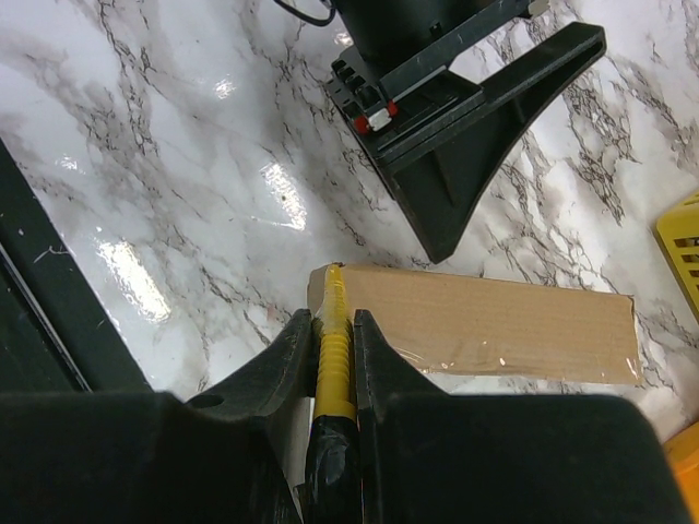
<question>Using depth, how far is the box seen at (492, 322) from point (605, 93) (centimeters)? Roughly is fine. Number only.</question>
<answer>26</answer>
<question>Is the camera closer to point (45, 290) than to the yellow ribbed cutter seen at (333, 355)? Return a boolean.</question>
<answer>false</answer>
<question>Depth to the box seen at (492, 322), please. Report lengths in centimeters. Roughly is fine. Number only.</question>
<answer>23</answer>
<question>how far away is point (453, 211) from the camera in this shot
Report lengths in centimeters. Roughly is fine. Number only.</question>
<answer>21</answer>
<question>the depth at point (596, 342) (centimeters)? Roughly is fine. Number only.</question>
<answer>24</answer>
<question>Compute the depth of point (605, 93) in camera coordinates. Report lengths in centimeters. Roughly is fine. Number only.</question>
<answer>36</answer>
